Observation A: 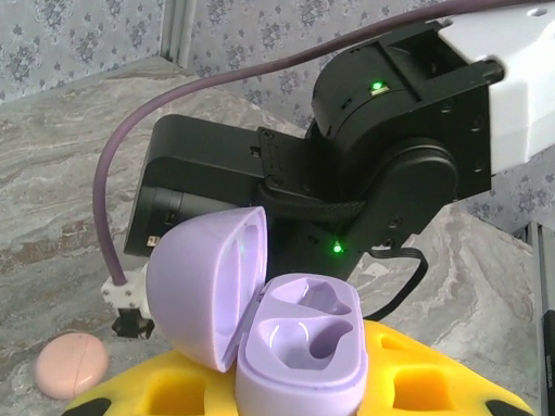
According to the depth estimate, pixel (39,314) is 36.1 cm from the camera.
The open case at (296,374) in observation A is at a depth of 6.0 cm.
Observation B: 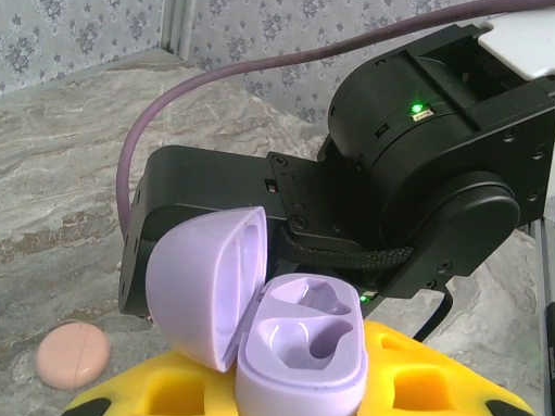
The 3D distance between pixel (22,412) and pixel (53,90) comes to 44.1 cm.
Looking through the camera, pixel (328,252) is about 16.0 cm away.
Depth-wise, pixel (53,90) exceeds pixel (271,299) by 50.7 cm.
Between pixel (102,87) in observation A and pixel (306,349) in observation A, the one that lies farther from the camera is pixel (102,87) in observation A.
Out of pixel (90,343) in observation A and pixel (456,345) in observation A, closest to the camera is pixel (90,343) in observation A.
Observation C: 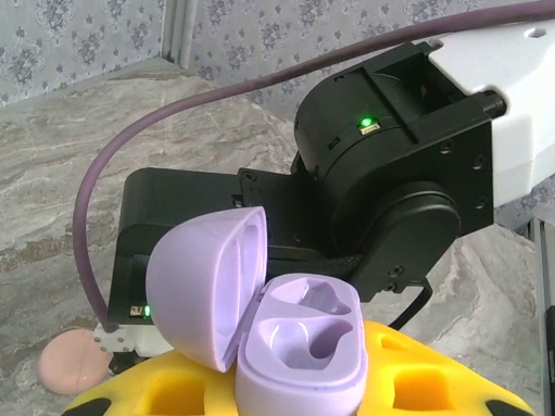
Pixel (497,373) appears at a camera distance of 43.6 cm.
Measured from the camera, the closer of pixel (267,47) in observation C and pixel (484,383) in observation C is pixel (484,383) in observation C.
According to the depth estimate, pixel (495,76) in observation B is 15.1 cm from the camera.
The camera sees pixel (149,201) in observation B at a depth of 15.0 cm.
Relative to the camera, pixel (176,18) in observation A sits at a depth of 79.4 cm.
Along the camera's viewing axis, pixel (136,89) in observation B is 65.0 cm out.
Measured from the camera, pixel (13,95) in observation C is 58.9 cm away.
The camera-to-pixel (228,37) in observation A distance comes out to 79.1 cm.
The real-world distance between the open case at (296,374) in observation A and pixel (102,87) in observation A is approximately 68.3 cm.
